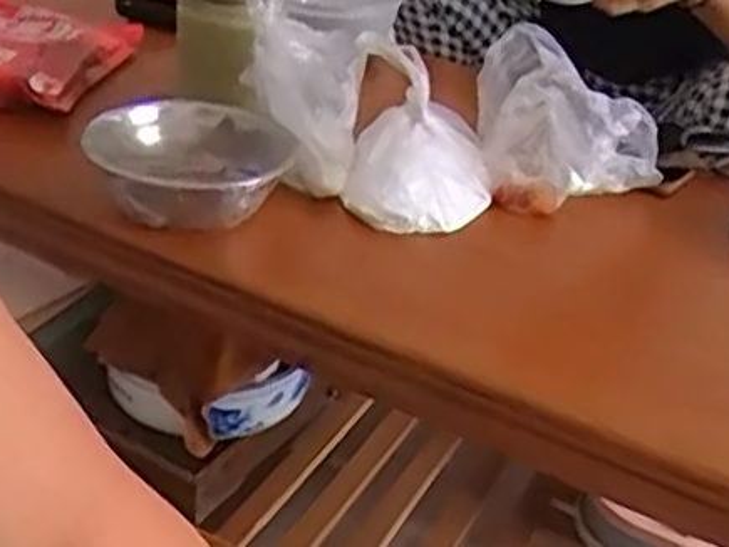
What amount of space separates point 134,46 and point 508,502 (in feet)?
2.111

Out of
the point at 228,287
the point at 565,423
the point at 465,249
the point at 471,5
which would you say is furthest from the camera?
the point at 471,5

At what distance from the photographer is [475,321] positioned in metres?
0.782

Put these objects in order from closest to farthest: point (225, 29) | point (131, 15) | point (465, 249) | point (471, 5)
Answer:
point (465, 249), point (225, 29), point (131, 15), point (471, 5)

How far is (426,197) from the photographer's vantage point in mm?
802

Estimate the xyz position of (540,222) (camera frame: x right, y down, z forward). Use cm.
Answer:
(15.4, -4.5, 85.9)

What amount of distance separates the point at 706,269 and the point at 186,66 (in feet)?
1.699

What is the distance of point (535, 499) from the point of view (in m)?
1.064

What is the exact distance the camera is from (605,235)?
34.09 inches

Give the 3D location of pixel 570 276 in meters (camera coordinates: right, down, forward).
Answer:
(0.174, 0.002, 0.830)

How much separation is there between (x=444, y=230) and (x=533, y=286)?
0.088 meters

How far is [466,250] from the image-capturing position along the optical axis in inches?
32.60

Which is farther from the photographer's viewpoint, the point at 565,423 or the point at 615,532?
the point at 615,532

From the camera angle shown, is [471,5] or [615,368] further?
[471,5]

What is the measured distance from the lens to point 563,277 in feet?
2.720

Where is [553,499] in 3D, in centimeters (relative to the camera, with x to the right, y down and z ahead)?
(20.4, 24.3, 105.9)

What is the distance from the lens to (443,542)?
3.576ft

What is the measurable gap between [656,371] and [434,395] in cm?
19.8

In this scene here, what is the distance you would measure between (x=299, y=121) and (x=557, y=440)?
353mm

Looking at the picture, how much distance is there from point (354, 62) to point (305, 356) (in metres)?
0.268

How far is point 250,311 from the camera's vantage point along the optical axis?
28.74 inches

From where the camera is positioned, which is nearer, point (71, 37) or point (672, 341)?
point (672, 341)

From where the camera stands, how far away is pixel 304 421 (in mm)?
1153
